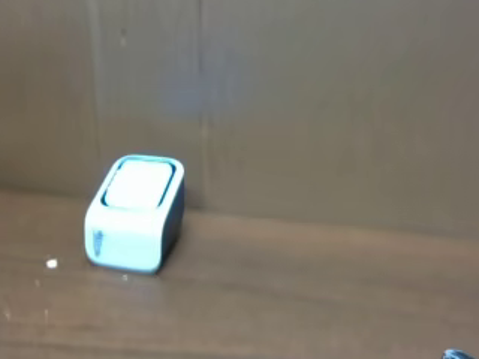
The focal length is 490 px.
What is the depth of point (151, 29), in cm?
58.5
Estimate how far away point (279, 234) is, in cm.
60.1
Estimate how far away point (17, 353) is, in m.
0.420
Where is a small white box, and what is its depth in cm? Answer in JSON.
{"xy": [136, 207], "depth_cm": 52.7}
